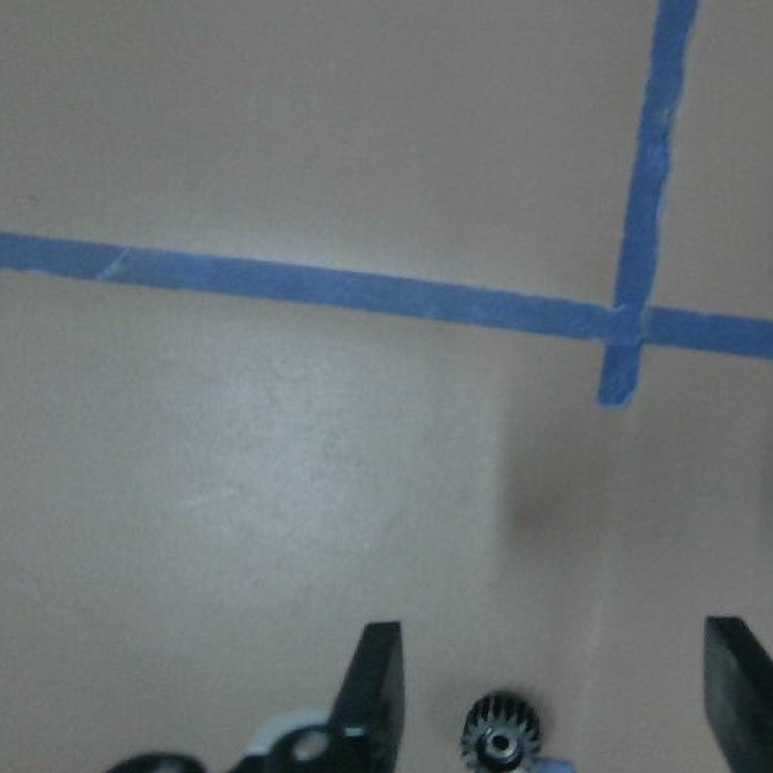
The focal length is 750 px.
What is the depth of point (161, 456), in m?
0.209
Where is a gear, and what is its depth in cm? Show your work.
Location: (501, 725)
Edge pixels: (464, 731), (538, 731)
Size in pixels = 538 - 464 = 74 px
Real size ≈ 2.0 cm
Distance = focal length × real size / size in pixels = 750 × 2.0 / 74 = 20.3 cm
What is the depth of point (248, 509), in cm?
21.0
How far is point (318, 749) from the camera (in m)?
0.107
